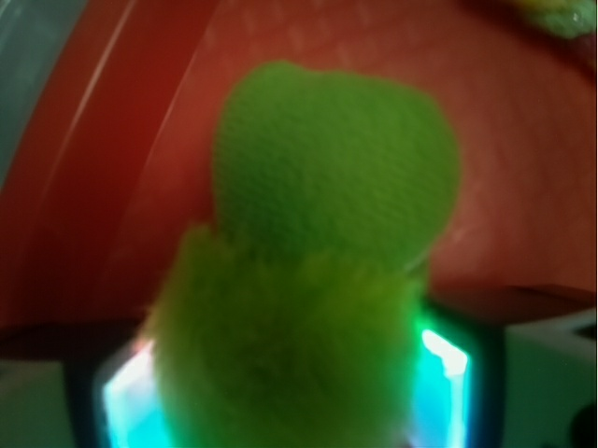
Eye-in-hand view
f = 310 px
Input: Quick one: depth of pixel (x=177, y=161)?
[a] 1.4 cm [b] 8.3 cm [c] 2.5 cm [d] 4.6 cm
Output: b
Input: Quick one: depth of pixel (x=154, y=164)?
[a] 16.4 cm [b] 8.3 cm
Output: b
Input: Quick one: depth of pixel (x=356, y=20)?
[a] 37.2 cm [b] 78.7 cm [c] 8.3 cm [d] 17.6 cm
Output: c
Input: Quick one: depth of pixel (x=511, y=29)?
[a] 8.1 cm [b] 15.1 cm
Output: a
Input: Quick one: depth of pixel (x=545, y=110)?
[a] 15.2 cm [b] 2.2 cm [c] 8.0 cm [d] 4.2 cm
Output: c
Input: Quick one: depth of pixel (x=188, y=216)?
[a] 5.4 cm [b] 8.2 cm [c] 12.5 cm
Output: b
